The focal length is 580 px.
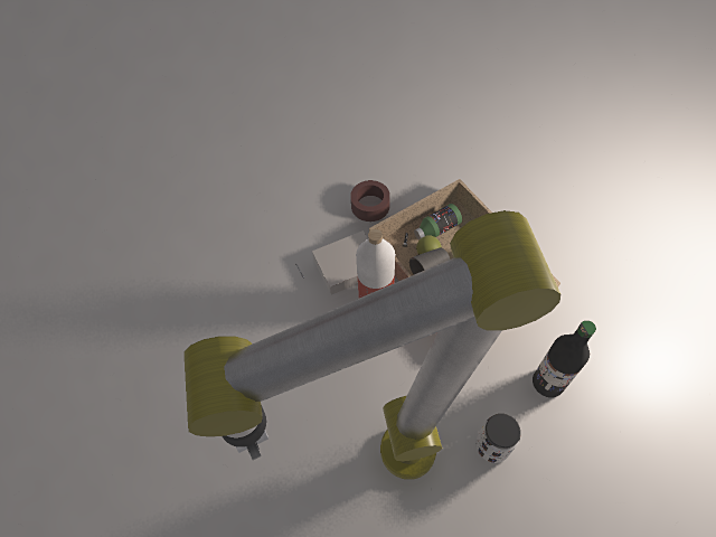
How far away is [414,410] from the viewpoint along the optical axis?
97.6 centimetres

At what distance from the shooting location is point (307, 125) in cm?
182.5

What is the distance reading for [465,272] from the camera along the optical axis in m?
0.632

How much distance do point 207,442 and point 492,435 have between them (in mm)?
638

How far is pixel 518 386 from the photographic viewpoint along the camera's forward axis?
136.2 centimetres

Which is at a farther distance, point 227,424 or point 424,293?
point 227,424

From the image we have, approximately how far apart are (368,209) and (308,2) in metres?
1.032

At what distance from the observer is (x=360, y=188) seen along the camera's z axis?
1626 mm

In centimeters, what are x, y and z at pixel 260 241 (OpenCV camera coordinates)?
(-27.3, -7.6, 160.1)

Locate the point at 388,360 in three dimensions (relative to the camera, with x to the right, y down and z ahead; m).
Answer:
(0.075, 0.225, 1.405)

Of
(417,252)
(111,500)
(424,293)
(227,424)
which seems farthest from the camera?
(417,252)

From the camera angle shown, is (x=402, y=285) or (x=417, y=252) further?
(x=417, y=252)

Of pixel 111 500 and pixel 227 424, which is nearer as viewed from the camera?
pixel 227 424

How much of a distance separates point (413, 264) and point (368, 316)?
829mm

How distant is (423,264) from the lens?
1.421 m

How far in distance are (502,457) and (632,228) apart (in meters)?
0.765

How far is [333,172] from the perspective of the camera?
1721mm

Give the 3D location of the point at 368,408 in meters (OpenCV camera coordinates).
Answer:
(0.025, 0.328, 1.345)

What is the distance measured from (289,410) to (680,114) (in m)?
1.486

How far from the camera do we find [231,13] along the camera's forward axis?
84.08 inches

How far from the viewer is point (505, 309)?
0.615 meters

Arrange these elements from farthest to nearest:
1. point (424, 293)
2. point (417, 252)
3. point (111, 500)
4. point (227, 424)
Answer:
point (417, 252)
point (111, 500)
point (227, 424)
point (424, 293)

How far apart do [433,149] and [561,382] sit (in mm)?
816
